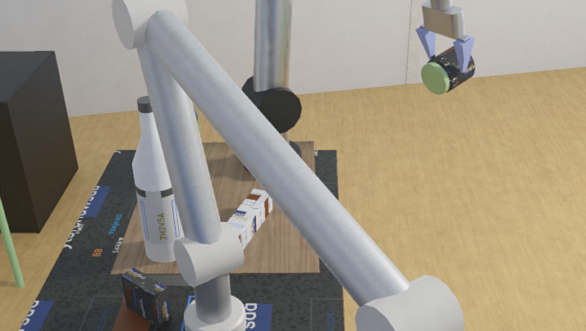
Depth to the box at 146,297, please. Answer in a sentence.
The distance from the camera to the box at 146,297 is 1.05 m.
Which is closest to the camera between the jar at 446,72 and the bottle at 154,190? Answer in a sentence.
Comparing how far the jar at 446,72 and the bottle at 154,190 are from the camera, the nearer is the bottle.
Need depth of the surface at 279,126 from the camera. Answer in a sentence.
From where the picture was taken, the surface at 279,126 is about 1.41 m away.
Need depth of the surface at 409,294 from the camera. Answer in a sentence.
Relative to the camera, the surface at 409,294 sits at a depth of 0.66 m.
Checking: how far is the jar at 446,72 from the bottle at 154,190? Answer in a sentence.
The jar at 446,72 and the bottle at 154,190 sit about 0.74 m from each other.
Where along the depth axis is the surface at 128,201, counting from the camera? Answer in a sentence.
The distance between the lens and the surface at 128,201 is 1.39 m.
